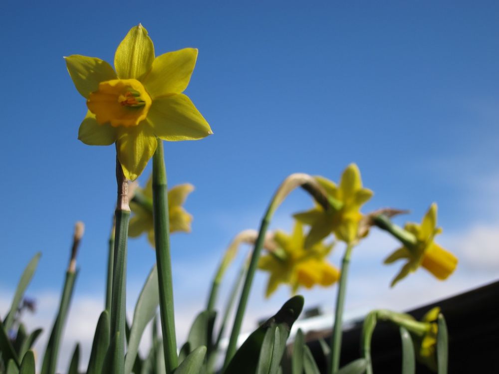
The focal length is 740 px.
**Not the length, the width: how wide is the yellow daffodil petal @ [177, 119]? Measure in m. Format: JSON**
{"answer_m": 0.022}

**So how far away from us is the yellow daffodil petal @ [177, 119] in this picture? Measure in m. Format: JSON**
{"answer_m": 0.348}

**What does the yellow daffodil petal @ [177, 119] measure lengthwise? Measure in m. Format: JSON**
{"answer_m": 0.032}

